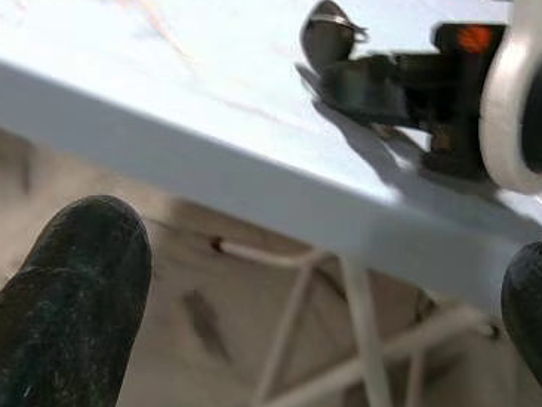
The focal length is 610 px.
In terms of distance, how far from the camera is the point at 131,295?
0.089 meters

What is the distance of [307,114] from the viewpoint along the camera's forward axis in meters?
0.285

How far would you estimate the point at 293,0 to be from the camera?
38.3cm

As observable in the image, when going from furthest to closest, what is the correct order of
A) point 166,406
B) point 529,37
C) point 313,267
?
point 313,267 > point 166,406 > point 529,37

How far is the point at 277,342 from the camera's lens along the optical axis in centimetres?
97.2

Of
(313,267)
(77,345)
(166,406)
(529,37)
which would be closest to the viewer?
(77,345)

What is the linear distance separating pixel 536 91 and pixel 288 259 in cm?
90.7

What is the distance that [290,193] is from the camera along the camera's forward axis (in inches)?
10.14

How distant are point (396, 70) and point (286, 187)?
6.8 cm

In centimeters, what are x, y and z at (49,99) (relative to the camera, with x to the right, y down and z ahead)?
(-9.8, -4.5, 26.8)

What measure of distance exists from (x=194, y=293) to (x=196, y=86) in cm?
77.1

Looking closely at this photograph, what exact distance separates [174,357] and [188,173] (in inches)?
28.44

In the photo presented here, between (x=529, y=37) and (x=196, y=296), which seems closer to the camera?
(x=529, y=37)

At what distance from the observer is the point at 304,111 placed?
11.28 inches

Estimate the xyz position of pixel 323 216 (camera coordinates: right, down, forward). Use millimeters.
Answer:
(22, 6, 259)

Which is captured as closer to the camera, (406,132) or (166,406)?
(406,132)

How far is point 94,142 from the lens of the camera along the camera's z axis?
274 mm

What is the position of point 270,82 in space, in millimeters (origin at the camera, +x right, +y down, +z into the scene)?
(-1, -60, 300)

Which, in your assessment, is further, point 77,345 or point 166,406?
point 166,406

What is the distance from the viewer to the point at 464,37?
224 millimetres

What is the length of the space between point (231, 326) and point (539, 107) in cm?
83.5

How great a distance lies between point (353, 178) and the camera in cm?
25.3

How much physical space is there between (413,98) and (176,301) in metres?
0.808
